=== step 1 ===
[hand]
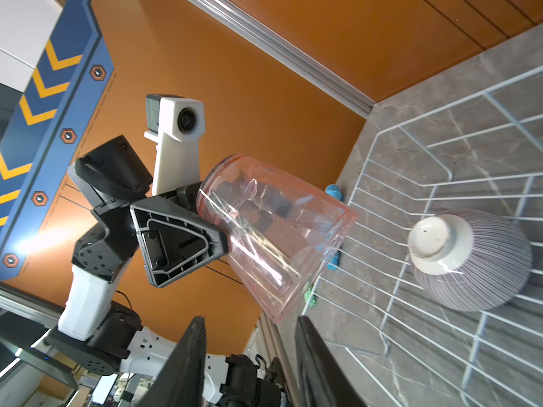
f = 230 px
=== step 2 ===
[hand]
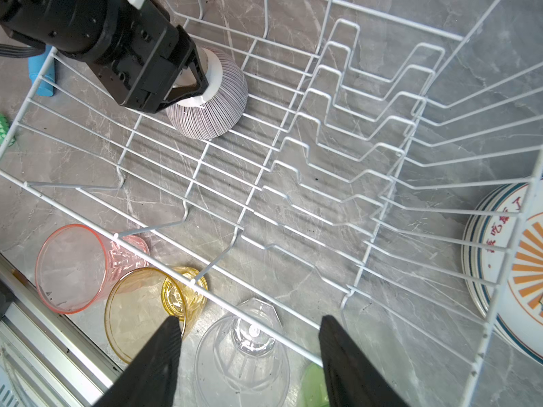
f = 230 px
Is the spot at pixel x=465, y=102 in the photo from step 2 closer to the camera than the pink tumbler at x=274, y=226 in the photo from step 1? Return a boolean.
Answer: False
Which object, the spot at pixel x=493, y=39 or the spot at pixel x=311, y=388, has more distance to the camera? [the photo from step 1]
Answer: spot at pixel x=493, y=39
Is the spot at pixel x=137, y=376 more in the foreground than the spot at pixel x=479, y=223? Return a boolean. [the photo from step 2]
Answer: True
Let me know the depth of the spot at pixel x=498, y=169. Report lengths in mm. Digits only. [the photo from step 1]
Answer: 330
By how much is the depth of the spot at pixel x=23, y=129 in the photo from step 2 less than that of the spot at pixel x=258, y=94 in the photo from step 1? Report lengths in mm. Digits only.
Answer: 382
